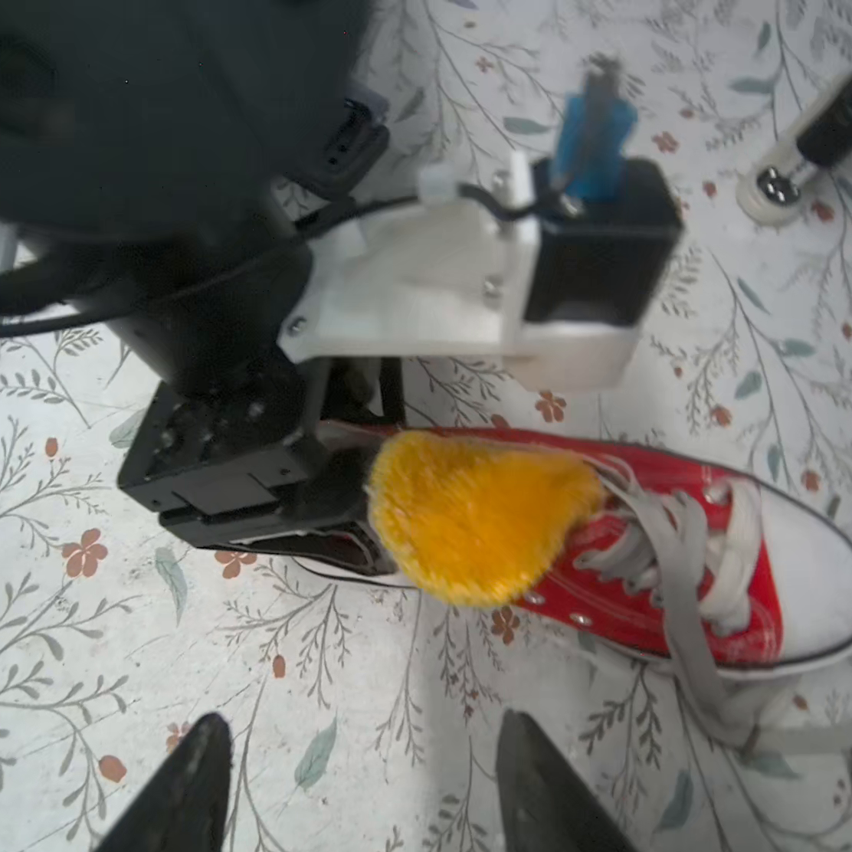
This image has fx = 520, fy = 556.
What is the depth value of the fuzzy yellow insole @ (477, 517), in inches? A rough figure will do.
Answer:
5 in
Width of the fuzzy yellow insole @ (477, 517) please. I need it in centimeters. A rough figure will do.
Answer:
6 cm
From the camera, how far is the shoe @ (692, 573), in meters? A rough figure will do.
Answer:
0.18 m
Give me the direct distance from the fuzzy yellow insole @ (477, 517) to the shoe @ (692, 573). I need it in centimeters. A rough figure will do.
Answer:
10 cm
